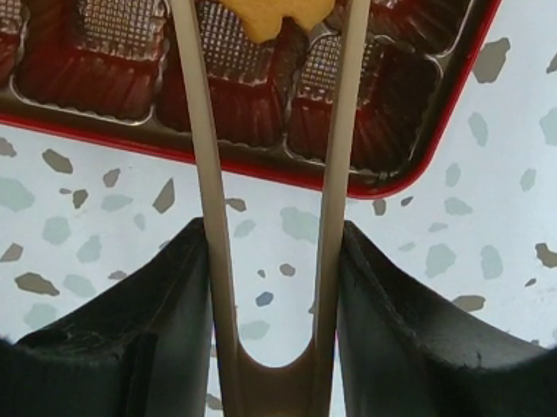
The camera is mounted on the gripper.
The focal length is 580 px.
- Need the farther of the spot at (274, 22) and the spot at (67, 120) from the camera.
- The spot at (67, 120)
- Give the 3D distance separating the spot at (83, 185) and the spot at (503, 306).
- 0.216 meters
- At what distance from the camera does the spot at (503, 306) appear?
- 0.300 meters
